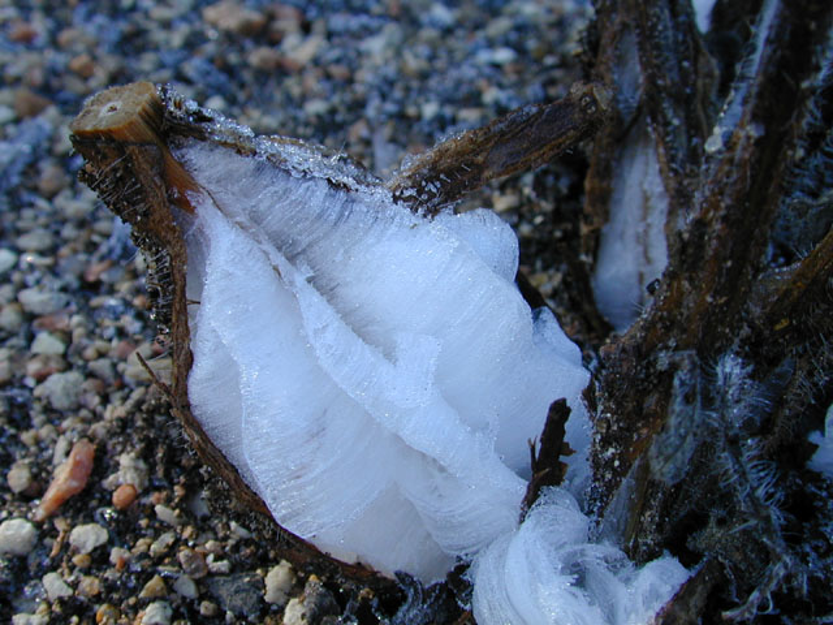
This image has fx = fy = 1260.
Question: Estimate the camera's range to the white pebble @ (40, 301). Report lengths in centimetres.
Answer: 20.9 cm.

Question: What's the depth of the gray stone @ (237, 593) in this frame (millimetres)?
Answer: 168 mm.

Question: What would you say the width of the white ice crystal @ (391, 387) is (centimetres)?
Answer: 4.1 cm.

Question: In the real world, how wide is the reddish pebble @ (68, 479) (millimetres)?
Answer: 5 mm.

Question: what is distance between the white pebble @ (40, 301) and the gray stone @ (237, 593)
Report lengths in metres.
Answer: 0.068 m.

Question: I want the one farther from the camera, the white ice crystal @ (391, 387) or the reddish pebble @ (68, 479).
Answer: The reddish pebble.

